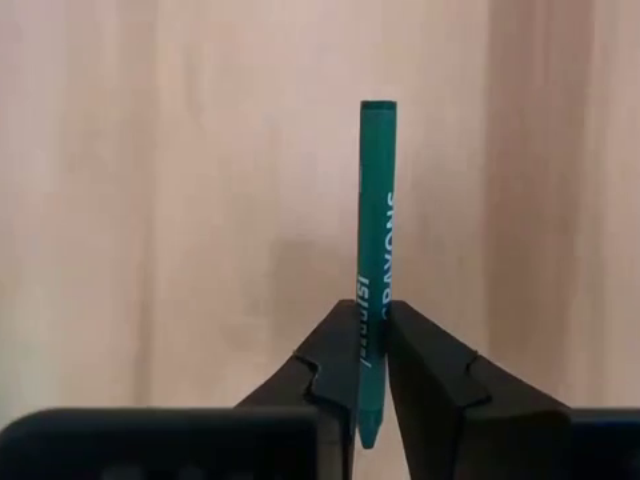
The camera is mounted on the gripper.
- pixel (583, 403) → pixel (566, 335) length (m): 0.021
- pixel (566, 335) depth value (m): 0.125
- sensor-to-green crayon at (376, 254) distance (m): 0.095
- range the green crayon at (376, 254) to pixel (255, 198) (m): 0.065
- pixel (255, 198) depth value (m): 0.147
